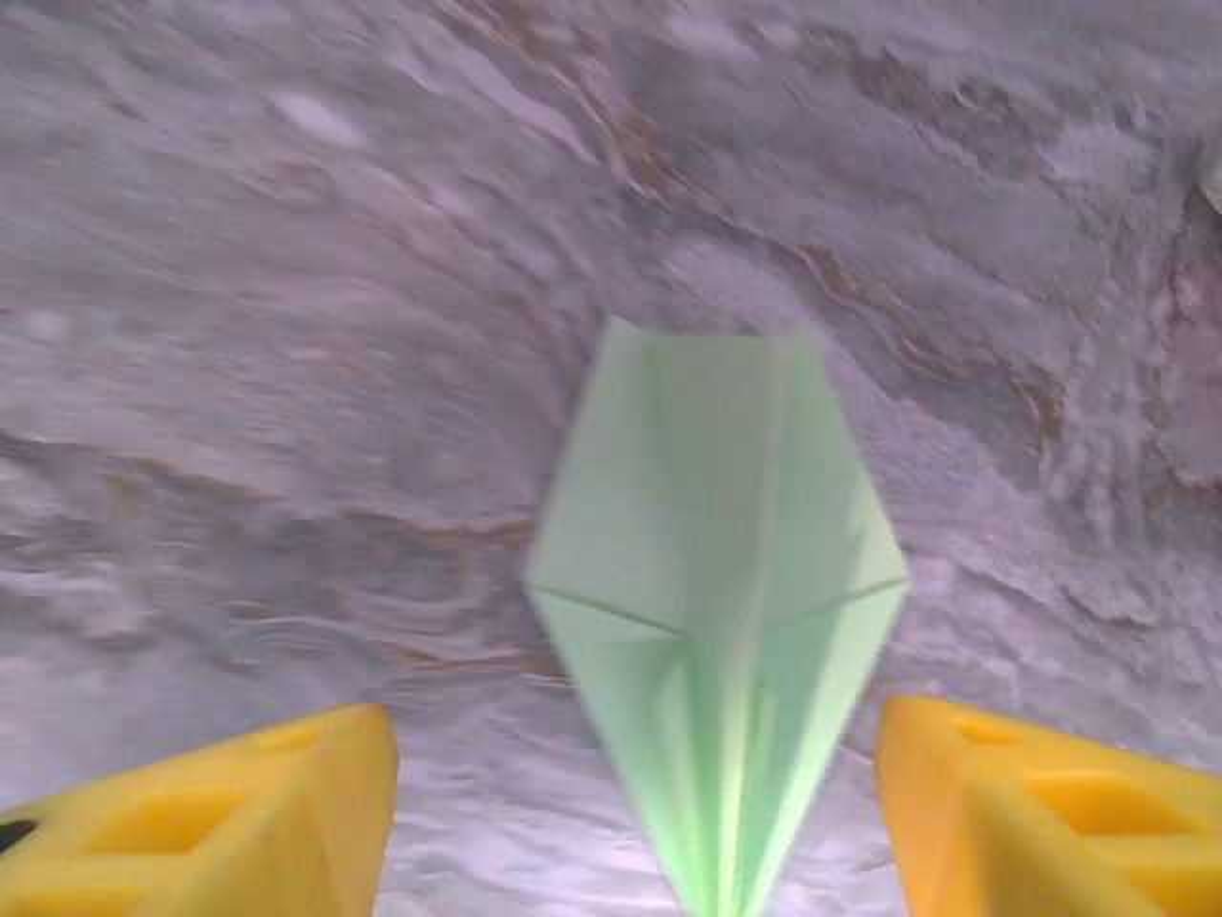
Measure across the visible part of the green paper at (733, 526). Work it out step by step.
Actual size ≈ 17.4 cm
Opposite edges: (640, 811), (796, 335)
Size in pixels = √((796 - 640)² + (811 - 335)²) = 501 px
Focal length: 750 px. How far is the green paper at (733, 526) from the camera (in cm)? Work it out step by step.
Distance = focal length · actual size / size in pixels = 750 · 17.4 / 501 = 26.0 cm
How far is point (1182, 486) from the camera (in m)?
0.292
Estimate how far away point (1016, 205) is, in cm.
30.8
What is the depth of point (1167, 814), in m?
0.065
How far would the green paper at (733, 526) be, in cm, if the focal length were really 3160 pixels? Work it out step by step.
Distance = focal length · actual size / size in pixels = 3160 · 17.4 / 501 = 109.7 cm
